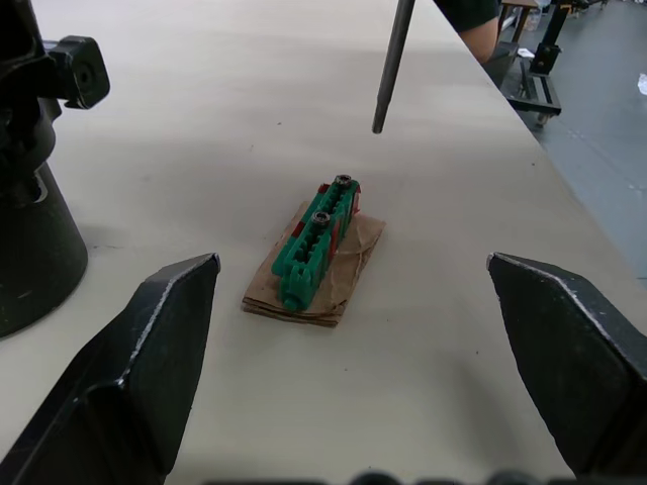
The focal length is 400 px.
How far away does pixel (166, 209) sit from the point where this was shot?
It's 14.2 cm away.
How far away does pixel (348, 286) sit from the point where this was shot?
It's 11.7 cm away.
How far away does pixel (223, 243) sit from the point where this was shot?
It's 13.2 cm away.
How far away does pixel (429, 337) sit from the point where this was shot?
It's 10.7 cm away.
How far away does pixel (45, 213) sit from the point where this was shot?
It's 9.6 cm away.
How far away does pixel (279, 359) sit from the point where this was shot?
It's 10.1 cm away.
